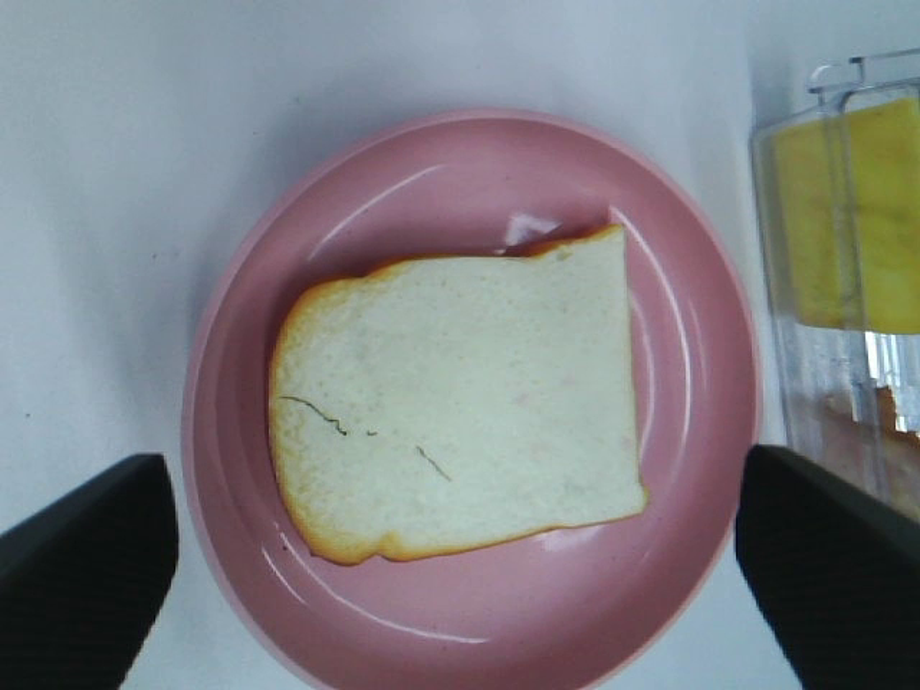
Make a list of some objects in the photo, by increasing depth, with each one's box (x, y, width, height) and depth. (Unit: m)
1. white bread slice: [269, 226, 378, 338]; 0.235 m
2. yellow sponge: [772, 98, 148, 236]; 0.238 m
3. clear plastic container: [752, 49, 168, 473]; 0.256 m
4. pink plate: [183, 111, 576, 579]; 0.274 m

